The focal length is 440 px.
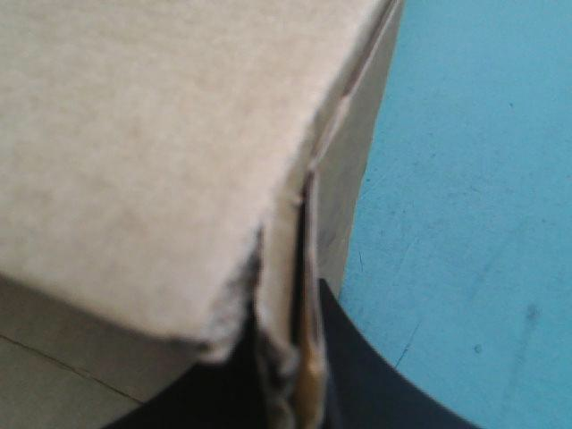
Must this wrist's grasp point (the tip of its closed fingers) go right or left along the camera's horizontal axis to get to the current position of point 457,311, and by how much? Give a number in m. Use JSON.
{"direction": "right", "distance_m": 0.096}

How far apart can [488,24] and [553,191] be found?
149 millimetres

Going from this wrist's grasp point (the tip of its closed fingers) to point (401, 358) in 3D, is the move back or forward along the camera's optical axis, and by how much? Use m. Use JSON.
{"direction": "forward", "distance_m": 0.119}

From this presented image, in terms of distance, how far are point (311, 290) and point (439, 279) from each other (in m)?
0.183

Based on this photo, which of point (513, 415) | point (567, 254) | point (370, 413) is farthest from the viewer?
point (567, 254)

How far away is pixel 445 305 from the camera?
0.253m

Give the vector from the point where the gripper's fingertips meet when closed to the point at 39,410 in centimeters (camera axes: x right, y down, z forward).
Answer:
(-13.1, 8.3, 11.2)

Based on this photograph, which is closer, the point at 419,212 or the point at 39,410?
the point at 39,410

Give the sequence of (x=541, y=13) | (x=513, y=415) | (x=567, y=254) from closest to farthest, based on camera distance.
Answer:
(x=513, y=415), (x=567, y=254), (x=541, y=13)

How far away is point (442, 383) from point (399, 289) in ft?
0.174

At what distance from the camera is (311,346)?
85 mm

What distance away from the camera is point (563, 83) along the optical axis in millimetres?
320

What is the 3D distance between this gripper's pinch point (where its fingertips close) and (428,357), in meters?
0.152

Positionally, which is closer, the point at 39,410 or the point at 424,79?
the point at 39,410

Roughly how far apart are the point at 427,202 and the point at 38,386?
246 mm

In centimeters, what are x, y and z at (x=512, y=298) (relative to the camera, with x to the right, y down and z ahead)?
(12.9, 6.0, 25.3)

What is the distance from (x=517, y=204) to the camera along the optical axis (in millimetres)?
279

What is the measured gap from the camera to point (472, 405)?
0.229 m

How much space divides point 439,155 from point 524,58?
0.363 ft

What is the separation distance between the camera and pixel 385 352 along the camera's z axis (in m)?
0.243

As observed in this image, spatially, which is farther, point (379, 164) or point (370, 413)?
point (379, 164)

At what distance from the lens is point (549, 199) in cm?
27.9

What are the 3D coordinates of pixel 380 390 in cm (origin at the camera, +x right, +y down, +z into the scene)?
(1.5, 3.1, 7.0)

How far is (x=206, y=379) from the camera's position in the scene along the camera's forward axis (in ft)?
0.238

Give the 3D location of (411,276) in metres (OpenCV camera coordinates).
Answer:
(0.075, 0.049, 0.262)

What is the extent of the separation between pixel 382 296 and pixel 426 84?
0.538 feet

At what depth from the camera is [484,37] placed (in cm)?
34.5
